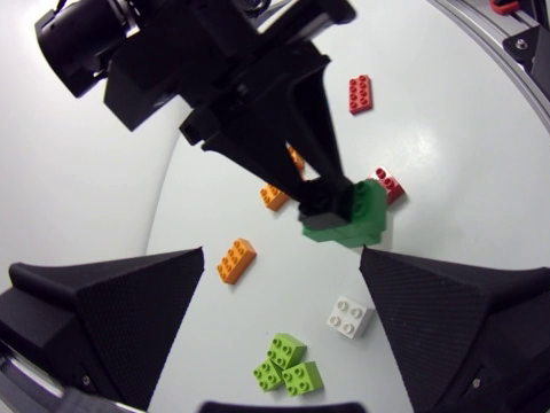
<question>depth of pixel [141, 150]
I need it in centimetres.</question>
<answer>The camera is 80.0 cm from pixel [141, 150].</answer>
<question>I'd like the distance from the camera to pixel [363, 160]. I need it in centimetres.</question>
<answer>Its depth is about 28.9 cm.</answer>
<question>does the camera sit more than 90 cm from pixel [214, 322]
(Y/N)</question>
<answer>N</answer>
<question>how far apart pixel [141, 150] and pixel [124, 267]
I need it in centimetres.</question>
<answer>Around 87.0 cm.</answer>
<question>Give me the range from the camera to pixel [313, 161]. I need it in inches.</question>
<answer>The depth is 5.6 in.</answer>
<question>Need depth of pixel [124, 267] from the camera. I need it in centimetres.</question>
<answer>6.5 cm from the camera.</answer>
